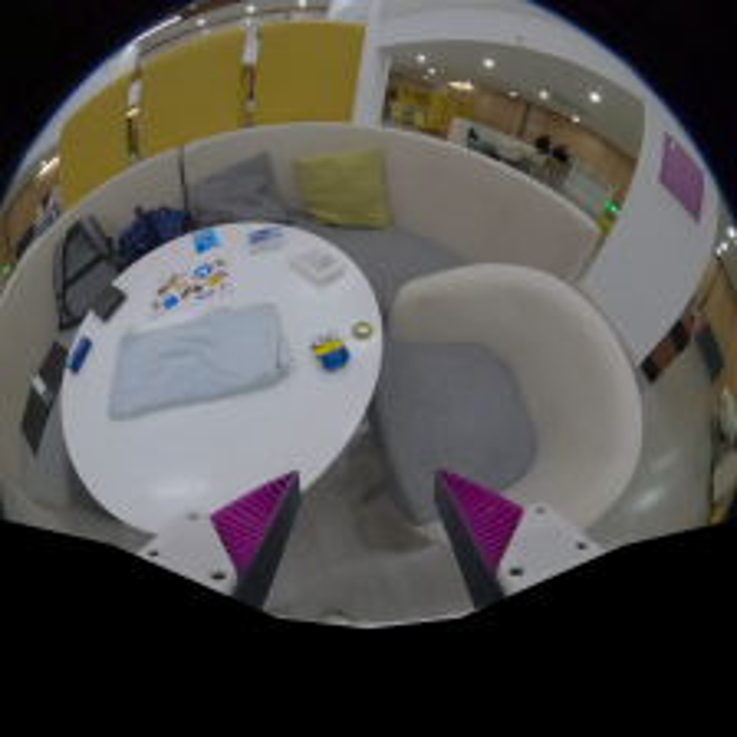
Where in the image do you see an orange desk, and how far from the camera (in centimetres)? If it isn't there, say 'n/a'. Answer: n/a
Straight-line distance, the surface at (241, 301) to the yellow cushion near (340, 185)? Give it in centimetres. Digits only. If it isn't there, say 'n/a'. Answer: 86.2
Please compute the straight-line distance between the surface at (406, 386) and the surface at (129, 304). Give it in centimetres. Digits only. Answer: 75.9
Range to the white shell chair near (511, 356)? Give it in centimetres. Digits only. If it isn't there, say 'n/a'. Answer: 79.7
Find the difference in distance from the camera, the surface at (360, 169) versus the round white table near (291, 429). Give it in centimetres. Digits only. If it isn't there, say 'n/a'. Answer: 63.0
